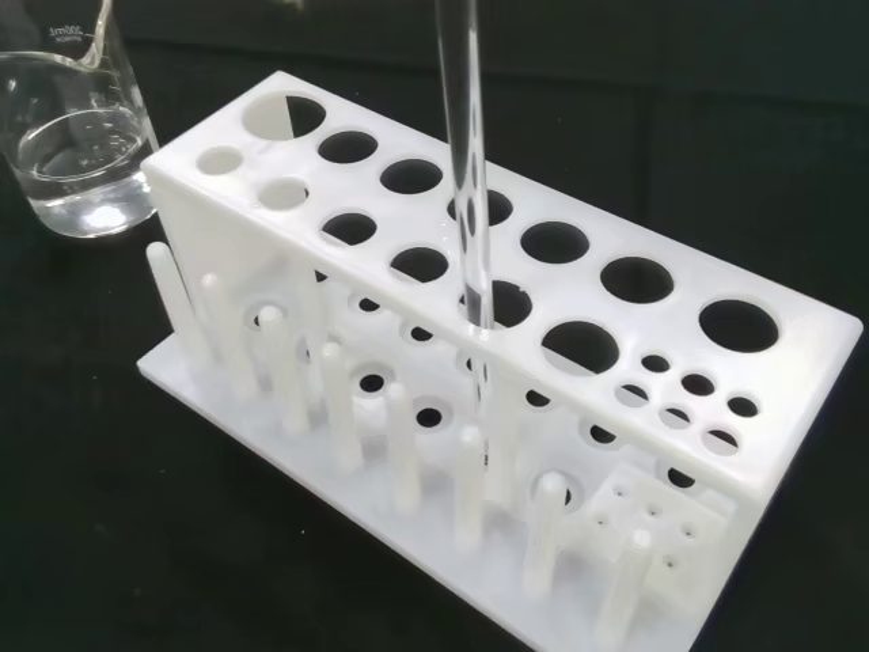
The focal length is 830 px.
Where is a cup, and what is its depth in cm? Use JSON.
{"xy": [69, 129], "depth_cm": 35.7}
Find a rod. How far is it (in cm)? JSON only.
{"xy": [467, 175], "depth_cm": 19.0}
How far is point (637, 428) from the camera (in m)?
0.211
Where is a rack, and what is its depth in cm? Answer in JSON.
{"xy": [447, 382], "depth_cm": 32.8}
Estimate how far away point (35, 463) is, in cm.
31.5
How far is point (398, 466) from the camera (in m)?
0.272
